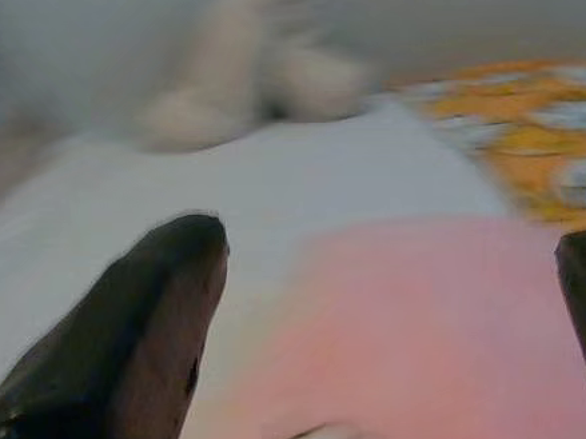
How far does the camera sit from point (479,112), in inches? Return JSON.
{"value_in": 37}
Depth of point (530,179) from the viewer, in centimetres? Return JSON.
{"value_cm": 69}
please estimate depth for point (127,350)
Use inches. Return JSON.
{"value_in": 3}
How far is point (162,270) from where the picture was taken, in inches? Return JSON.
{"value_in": 3}
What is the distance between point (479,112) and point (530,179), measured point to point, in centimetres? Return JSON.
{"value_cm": 30}
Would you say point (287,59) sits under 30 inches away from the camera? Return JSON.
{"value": false}
